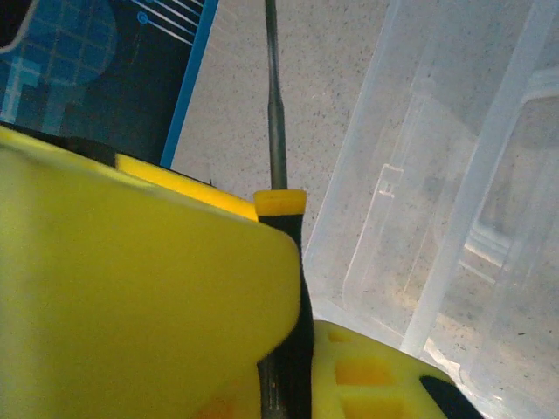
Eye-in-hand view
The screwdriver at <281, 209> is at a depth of 7.8 cm.
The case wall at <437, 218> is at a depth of 25.8 cm.
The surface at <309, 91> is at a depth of 38.2 cm.
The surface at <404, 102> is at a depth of 29.4 cm.
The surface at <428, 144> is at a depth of 27.3 cm.
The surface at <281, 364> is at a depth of 7.3 cm.
